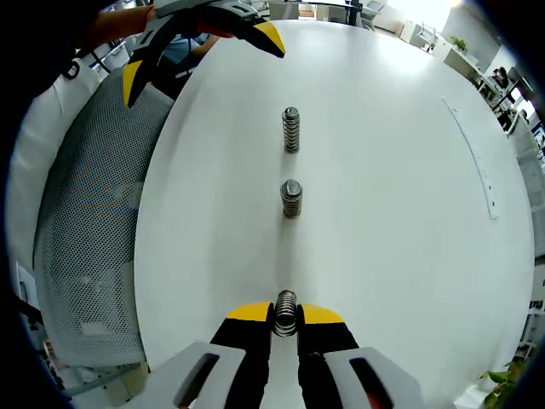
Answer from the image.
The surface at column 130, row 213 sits 0.199 m from the camera.
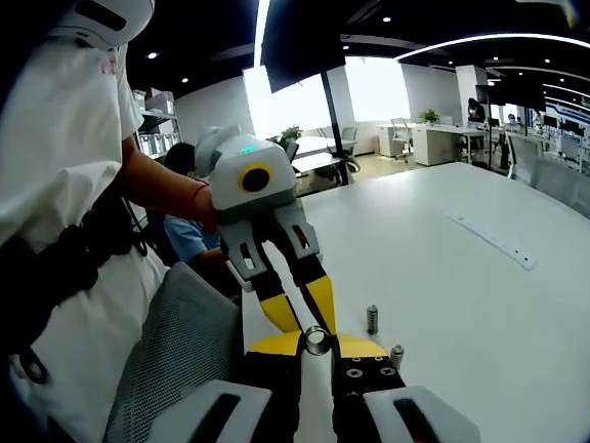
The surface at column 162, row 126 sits 2.696 m from the camera.
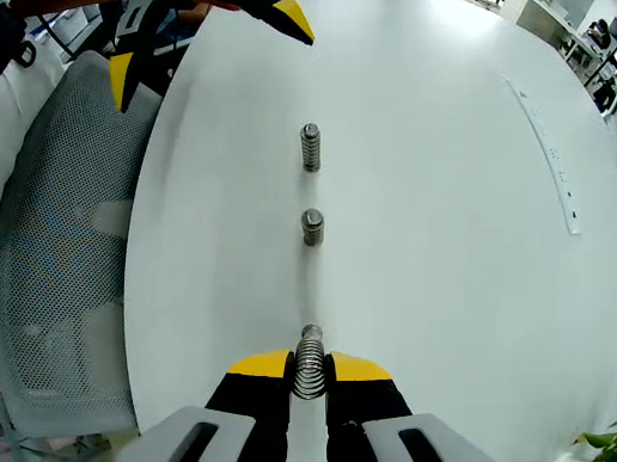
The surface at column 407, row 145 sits 0.248 m from the camera.
